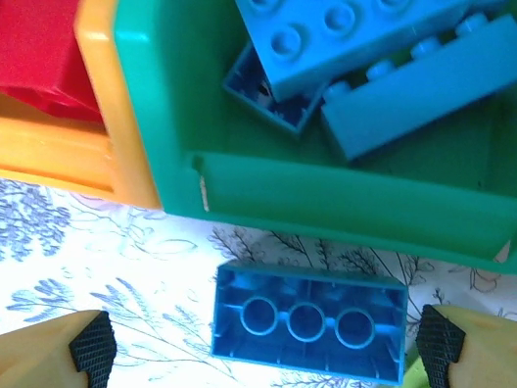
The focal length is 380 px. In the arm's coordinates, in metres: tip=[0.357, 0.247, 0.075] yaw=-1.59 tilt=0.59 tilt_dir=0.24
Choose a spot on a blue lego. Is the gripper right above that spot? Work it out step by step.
Blue lego: at (307, 322)
Spot straight below the gripper: (281, 300)
Error right in the image ≈ 0.008 m
Error up in the image ≈ -0.007 m
Image right, in the arm's axes = (cos(yaw), sin(yaw)) = (cos(-1.59), sin(-1.59)) = (-0.019, -1.000)
Image up, in the arm's axes = (-sin(yaw), cos(yaw)) = (1.000, -0.019)
Move = error right × image right + error up × image up = 0.008 × (-0.019, -1.000) + (-0.007) × (1.000, -0.019) = (-0.007, -0.008) m
New position = tip + move = (0.357, 0.247) + (-0.007, -0.008) = (0.350, 0.239) m
Length of the move = √((-0.007)² + (-0.008)²) = 0.011 m
Lined up (within 0.02 m)? 0.011 < 0.02, so yes
